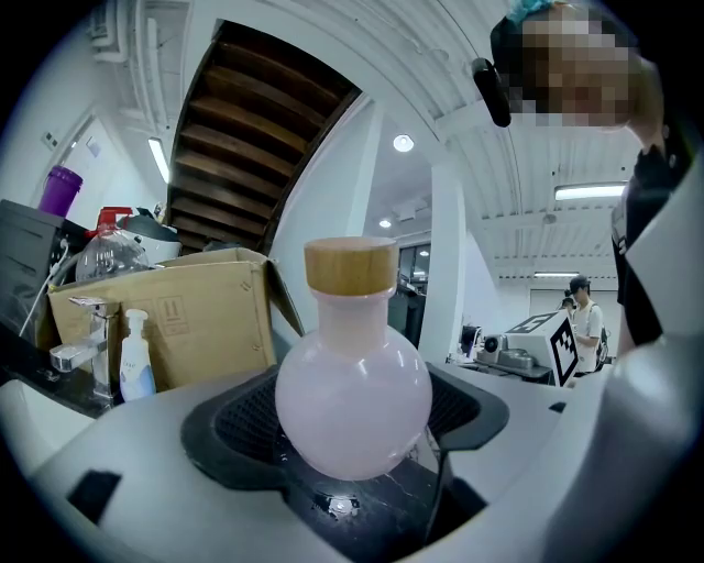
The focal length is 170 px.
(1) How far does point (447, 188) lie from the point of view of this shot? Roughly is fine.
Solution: 4 ft
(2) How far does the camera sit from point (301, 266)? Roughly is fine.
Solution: 3 ft
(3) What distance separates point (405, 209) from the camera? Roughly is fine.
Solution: 18 ft
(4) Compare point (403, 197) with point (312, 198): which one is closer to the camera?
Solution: Point (312, 198)
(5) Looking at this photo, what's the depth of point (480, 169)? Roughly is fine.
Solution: 5 ft
